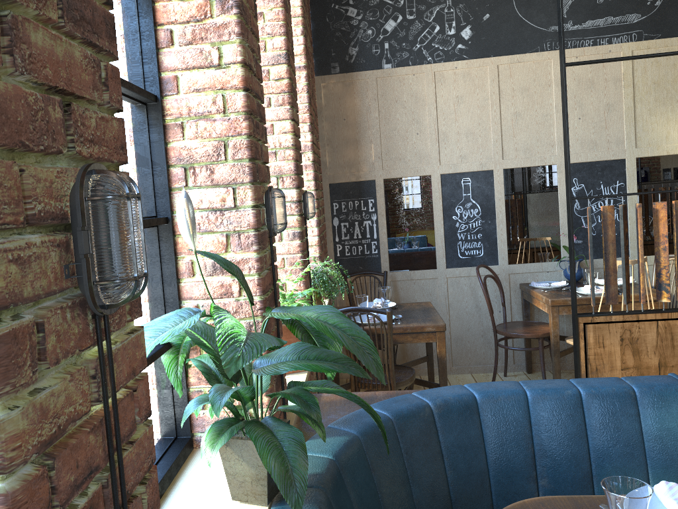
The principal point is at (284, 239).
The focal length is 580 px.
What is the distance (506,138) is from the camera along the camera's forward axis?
15.2 feet

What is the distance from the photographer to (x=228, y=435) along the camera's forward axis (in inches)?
49.3

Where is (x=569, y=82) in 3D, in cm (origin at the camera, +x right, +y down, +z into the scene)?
(222, -122, 453)

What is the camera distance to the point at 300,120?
4.03 meters

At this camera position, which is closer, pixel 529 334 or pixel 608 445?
pixel 608 445

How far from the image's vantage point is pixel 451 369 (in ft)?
15.8

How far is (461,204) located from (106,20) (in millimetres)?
4330

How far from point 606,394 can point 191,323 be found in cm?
150

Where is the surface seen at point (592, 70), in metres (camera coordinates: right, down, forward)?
(2.38, -1.30, 4.51)

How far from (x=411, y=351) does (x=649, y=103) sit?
8.72ft

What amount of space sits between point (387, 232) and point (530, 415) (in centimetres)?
292

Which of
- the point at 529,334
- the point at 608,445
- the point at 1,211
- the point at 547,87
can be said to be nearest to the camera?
the point at 1,211

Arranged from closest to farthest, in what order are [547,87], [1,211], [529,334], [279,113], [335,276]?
[1,211]
[279,113]
[335,276]
[529,334]
[547,87]

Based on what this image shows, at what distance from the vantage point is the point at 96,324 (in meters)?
0.61

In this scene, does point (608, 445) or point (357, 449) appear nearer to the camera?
point (357, 449)

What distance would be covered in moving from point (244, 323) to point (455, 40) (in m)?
3.78

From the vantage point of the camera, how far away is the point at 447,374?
481 cm

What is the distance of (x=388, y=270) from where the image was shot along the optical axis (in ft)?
15.8

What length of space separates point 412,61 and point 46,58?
4500 millimetres

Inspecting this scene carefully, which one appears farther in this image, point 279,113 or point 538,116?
point 538,116

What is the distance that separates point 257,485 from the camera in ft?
4.40

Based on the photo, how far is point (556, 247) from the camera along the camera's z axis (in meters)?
4.63

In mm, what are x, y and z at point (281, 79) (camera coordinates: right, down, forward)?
(-14, -773, 2816)
